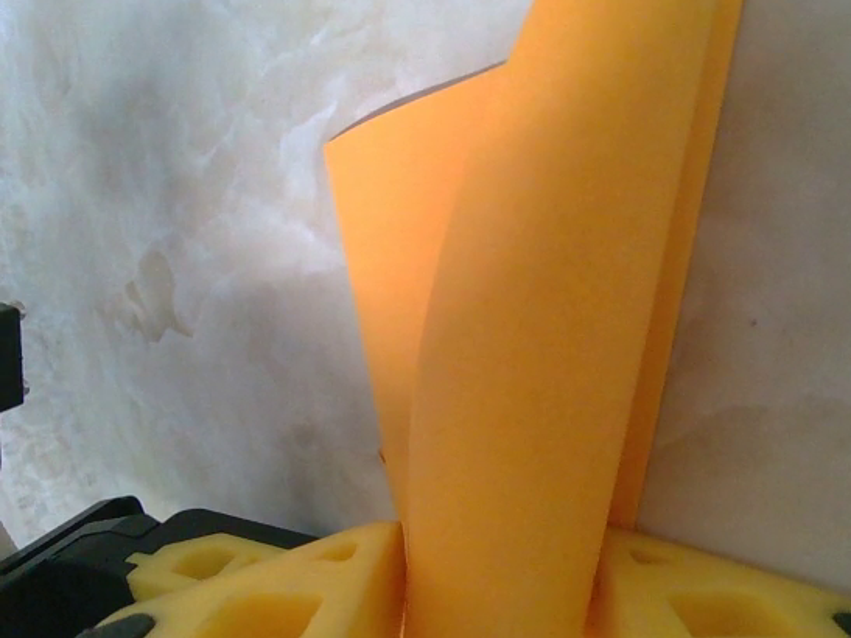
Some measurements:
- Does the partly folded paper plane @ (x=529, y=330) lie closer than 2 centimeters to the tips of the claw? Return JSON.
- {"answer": false}
